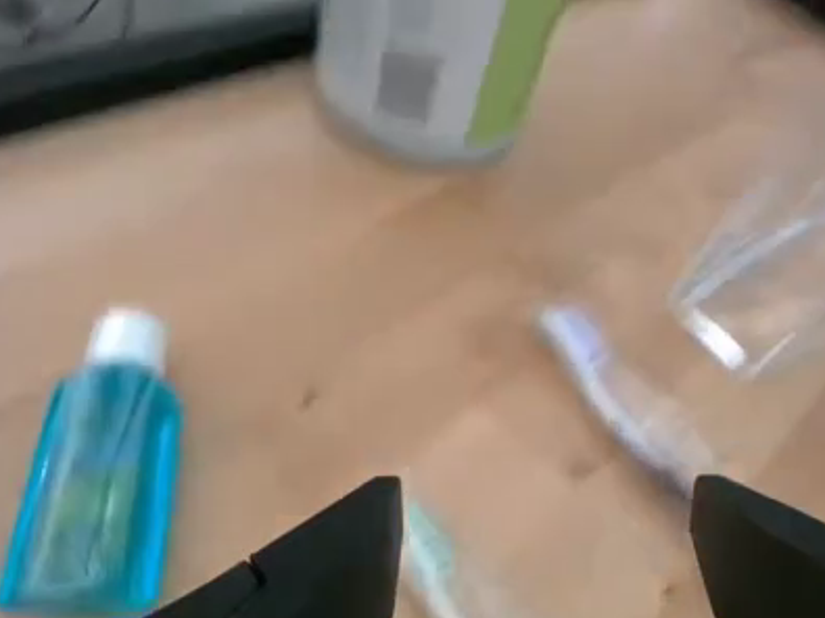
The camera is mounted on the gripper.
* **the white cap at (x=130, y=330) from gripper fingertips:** 15 centimeters.
